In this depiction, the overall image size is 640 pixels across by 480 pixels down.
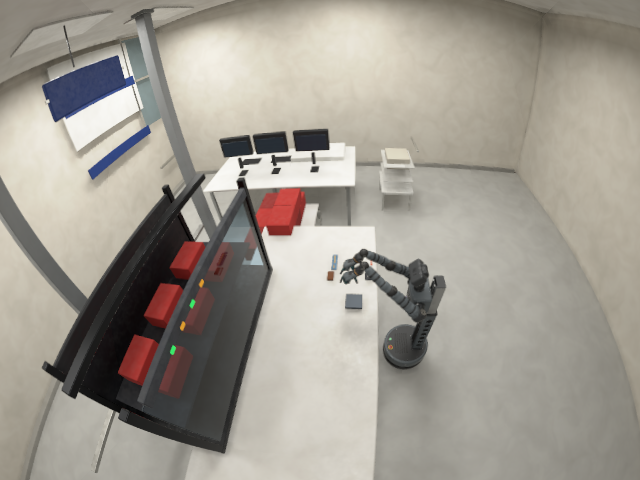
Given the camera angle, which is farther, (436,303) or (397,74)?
(397,74)

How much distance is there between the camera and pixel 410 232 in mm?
3936

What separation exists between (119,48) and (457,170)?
23.418 ft

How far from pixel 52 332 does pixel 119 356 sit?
9.095ft

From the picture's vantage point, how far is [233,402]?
1616 millimetres

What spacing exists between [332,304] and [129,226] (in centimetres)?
431.6

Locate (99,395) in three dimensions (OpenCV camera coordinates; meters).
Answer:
(-1.402, 0.989, 1.139)

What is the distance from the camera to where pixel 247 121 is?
5.157 m

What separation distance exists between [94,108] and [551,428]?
738.4 centimetres

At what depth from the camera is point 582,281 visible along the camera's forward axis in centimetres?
276.8

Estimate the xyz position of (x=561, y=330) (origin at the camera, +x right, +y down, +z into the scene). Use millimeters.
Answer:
(3027, 1134, 2356)

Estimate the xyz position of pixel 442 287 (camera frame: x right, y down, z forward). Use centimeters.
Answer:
(84.9, 32.9, 175.2)

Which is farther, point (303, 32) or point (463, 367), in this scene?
point (303, 32)

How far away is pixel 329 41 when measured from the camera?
3927 millimetres

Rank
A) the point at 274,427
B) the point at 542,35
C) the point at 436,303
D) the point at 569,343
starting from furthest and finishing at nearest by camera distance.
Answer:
1. the point at 542,35
2. the point at 569,343
3. the point at 436,303
4. the point at 274,427

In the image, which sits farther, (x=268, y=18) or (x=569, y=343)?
(x=268, y=18)

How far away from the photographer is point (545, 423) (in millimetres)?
1658

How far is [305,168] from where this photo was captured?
4047 mm

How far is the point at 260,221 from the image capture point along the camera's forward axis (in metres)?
3.213

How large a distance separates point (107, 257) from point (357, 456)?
15.511 feet

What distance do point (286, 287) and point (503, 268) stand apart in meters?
2.967

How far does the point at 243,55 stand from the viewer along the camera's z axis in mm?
4191

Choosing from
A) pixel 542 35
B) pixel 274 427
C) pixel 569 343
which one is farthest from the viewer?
pixel 542 35
